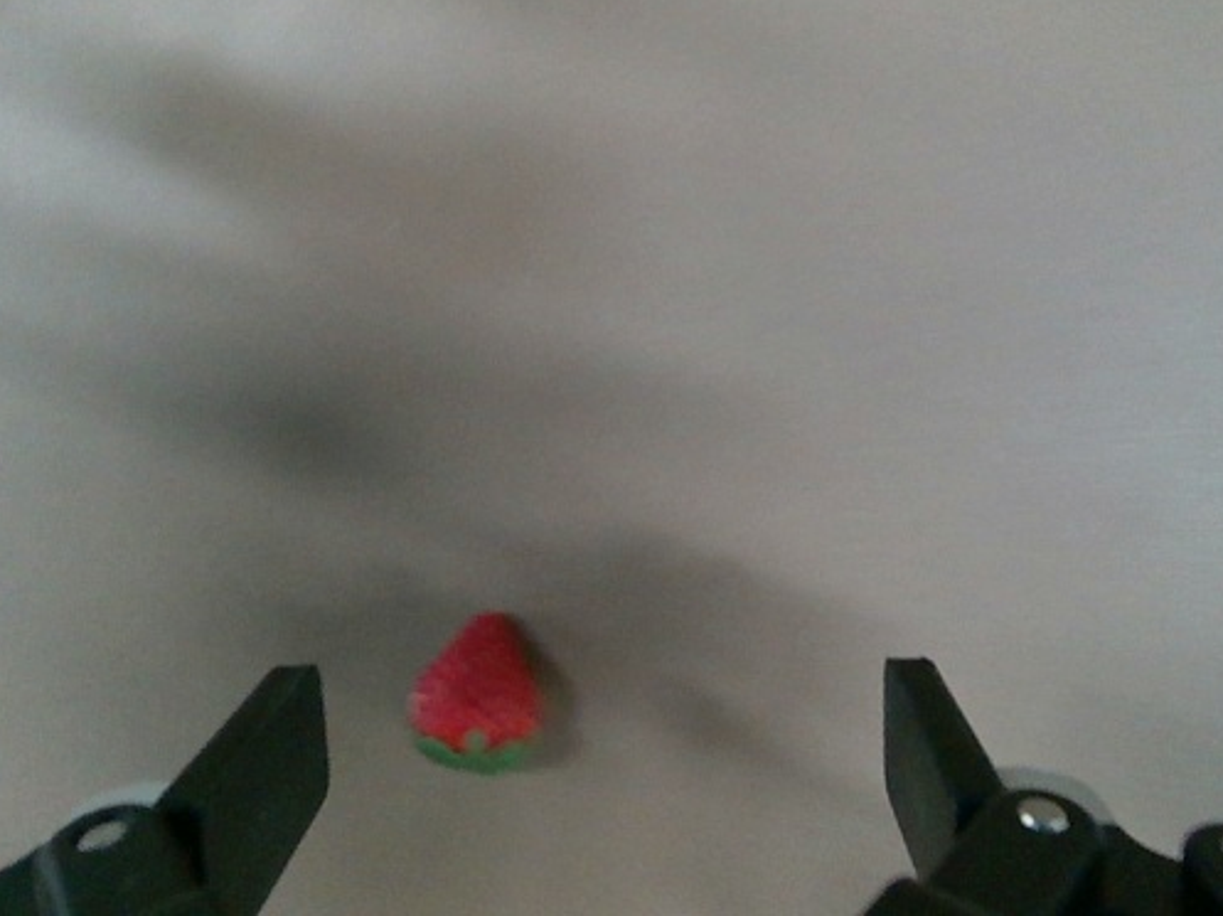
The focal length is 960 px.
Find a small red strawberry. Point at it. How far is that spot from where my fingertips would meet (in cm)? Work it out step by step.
Where the fingertips would meet: at (605, 675), depth: about 16.4 cm
Small red strawberry: at (473, 700), depth: about 23.1 cm
Ahead = object depth - fingertip depth = 23.1 - 16.4 = 6.7 cm
Right of the fingertips: about -3.7 cm
Down from the fingertips: about 3.1 cm
Total distance = sqrt(ahead^2 + right^2 + down^2) = sqrt(6.7^2 + (-3.7)^2 + 3.1^2) = 8.3 cm
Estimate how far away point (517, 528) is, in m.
0.252
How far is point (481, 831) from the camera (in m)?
0.245
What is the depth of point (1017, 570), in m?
0.226
